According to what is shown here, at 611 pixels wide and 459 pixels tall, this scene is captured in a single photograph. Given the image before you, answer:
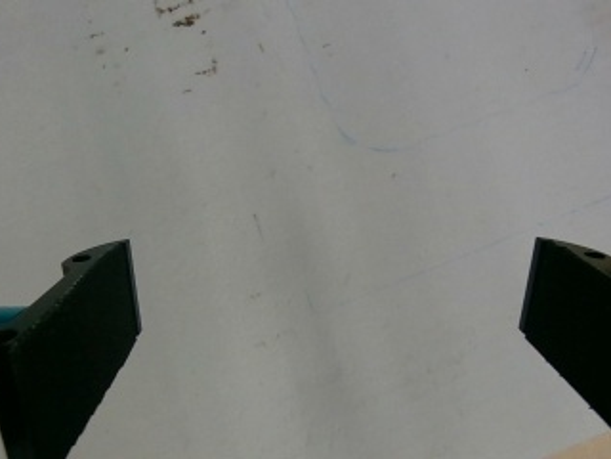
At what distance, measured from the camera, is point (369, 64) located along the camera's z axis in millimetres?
254

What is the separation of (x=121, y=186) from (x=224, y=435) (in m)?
0.152

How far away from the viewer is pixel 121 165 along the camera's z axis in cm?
23.5

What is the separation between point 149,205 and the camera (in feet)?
0.771

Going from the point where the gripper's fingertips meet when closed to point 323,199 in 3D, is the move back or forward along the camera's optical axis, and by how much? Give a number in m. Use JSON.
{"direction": "forward", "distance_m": 0.132}

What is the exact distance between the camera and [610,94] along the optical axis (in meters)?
0.268

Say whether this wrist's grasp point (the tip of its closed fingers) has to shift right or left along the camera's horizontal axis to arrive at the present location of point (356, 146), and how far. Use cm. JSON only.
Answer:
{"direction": "right", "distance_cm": 2.7}

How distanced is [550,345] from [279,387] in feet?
0.554

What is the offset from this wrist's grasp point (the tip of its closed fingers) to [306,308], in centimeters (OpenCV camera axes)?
(-0.3, 3.9, 12.6)

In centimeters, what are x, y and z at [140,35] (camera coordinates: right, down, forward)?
(-9.9, -11.6, 24.3)

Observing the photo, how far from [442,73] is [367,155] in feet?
0.230

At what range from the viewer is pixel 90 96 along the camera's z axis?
237mm

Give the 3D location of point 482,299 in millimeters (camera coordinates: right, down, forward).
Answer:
(103, 41, 249)

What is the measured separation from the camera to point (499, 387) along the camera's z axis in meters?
0.246

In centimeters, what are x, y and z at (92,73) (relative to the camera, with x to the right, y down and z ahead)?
(-12.6, -9.2, 23.8)

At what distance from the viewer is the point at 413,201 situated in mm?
250

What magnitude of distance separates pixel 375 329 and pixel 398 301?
0.021 metres

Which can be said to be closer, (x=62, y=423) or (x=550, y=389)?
(x=62, y=423)

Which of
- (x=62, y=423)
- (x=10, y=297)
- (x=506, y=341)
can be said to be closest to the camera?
(x=62, y=423)

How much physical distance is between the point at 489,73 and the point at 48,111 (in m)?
0.267

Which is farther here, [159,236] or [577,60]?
[577,60]

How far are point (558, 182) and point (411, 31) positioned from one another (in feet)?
0.423

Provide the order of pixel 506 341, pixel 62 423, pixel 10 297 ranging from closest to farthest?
1. pixel 62 423
2. pixel 10 297
3. pixel 506 341

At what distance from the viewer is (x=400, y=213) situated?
0.815 ft

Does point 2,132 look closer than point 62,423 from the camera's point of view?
No

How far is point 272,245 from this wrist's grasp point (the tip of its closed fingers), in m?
0.129

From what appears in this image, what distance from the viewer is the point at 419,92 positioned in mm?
256
